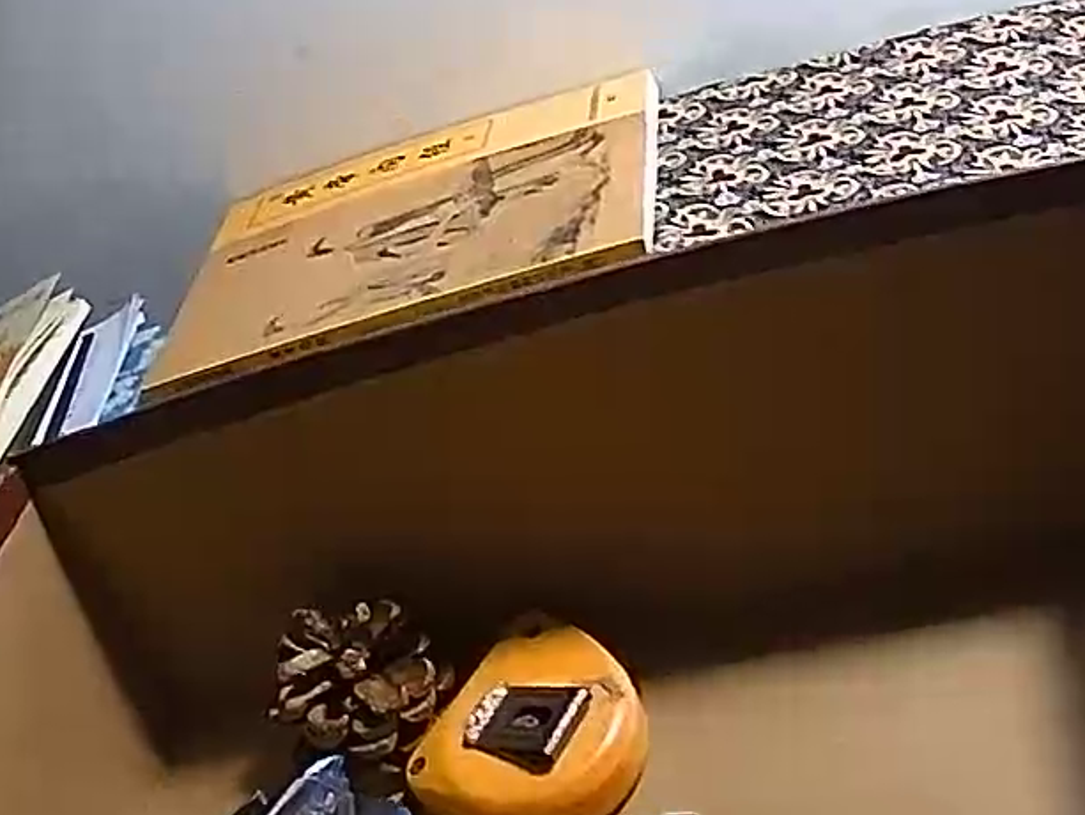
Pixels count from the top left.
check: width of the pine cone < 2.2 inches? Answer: yep
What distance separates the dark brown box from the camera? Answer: approx. 13.1 inches
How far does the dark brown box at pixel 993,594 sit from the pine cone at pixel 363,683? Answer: approx. 6.6 inches
